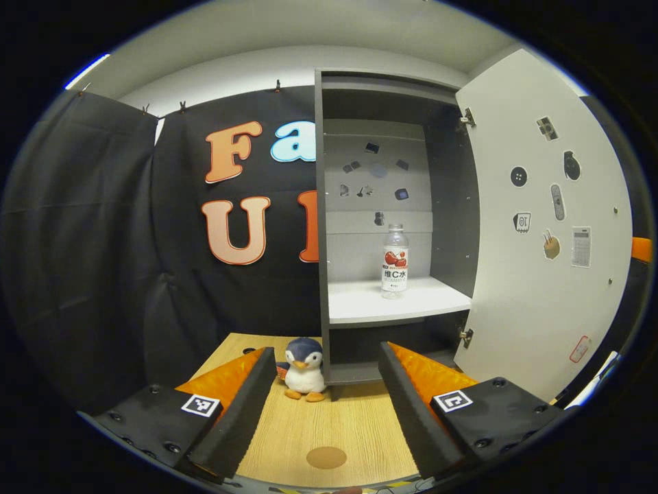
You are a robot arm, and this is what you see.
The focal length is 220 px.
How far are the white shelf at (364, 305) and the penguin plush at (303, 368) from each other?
250 mm
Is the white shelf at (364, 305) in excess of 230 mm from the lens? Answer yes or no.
Yes
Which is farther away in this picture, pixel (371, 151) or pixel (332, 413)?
Pixel (371, 151)
